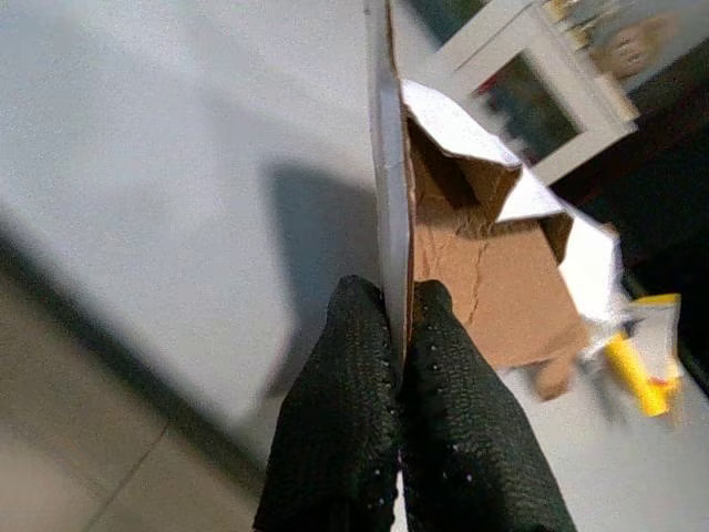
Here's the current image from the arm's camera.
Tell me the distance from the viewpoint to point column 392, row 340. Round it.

3 inches

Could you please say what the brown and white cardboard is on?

On a pale, flat surface.

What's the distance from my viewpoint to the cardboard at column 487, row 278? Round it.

6 inches

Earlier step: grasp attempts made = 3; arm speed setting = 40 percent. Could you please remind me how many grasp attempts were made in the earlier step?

There were 3 grasp attempts made in the earlier step.

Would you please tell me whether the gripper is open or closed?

The gripper is closed, with its fingers pinching a thin edge.

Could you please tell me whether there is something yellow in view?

Yes, there is something yellow on the right side of the photo.

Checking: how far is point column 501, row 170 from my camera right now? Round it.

5 inches

